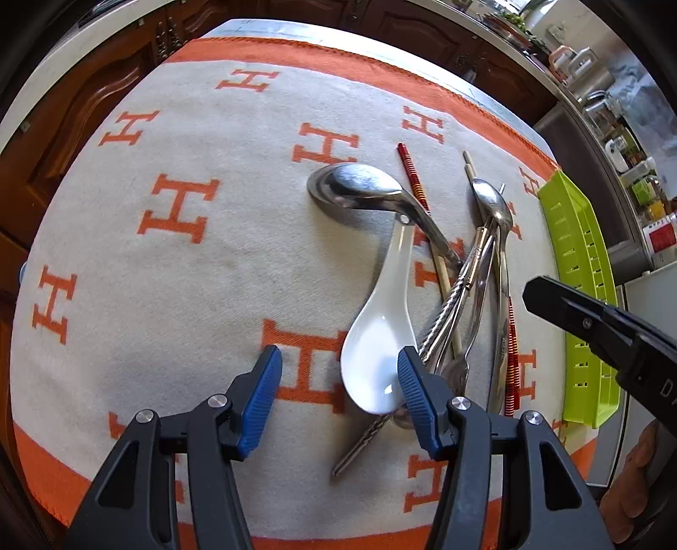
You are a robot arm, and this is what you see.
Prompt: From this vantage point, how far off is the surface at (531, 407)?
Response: 0.158 m

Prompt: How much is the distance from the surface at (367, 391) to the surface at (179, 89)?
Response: 0.283 m

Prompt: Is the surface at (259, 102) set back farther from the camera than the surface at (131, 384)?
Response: Yes

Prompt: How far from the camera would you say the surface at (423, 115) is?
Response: 0.215 m

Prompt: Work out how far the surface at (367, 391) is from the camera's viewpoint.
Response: 0.120 m

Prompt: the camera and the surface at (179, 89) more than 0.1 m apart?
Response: Yes

